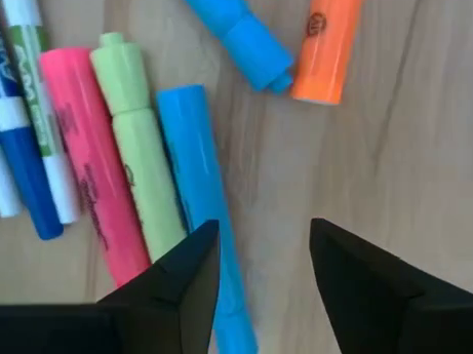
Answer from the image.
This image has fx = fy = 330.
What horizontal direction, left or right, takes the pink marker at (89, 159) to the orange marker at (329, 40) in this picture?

right

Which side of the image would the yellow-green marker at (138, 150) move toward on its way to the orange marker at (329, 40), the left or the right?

right

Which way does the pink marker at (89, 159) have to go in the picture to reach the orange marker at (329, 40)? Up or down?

up

